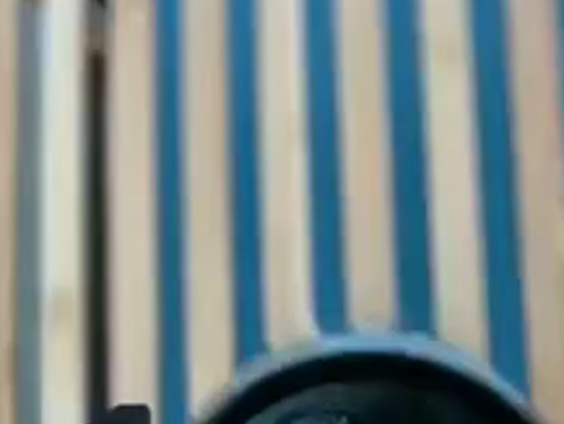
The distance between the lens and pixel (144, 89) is 0.299 m.
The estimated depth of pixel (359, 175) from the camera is 0.277 m.
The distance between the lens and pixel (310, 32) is 0.300 m.
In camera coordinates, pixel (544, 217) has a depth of 0.258 m.
